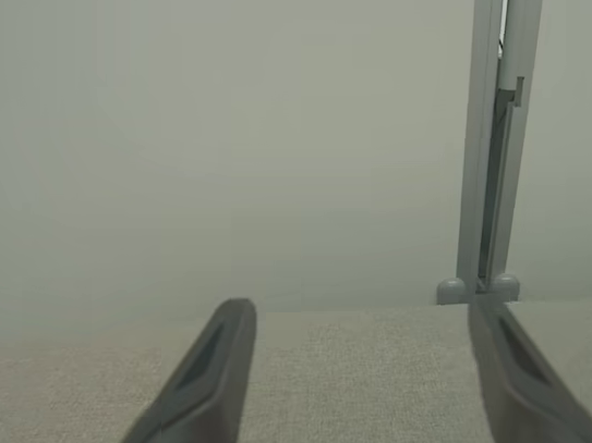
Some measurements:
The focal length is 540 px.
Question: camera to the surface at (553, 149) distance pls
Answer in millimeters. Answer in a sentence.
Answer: The depth is 629 millimetres.

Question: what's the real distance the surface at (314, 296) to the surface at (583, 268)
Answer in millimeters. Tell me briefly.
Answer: Straight line: 370 millimetres.

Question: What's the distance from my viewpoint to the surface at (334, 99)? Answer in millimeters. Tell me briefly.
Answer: 619 millimetres.

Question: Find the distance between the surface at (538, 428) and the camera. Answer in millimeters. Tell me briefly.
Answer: Somewhere near 70 millimetres.

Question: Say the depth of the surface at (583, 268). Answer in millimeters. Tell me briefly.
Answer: Close to 694 millimetres.

